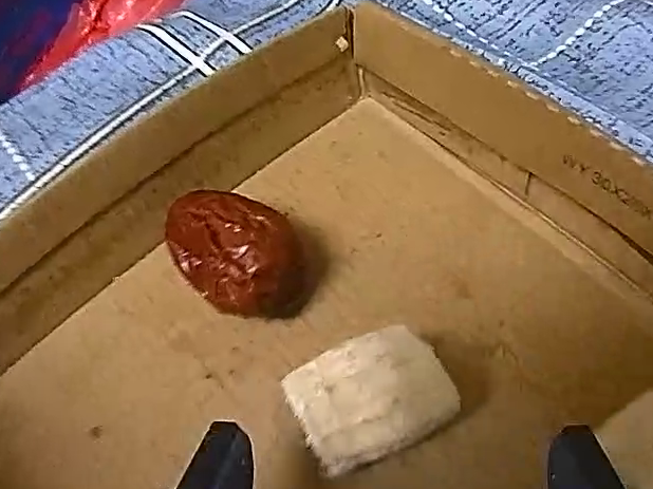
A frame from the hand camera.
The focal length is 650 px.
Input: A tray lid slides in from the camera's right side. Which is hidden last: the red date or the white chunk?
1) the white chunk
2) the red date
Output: 2
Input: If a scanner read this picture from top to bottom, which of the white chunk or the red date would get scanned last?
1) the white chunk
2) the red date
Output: 1
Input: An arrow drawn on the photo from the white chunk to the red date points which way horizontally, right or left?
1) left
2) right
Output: 1
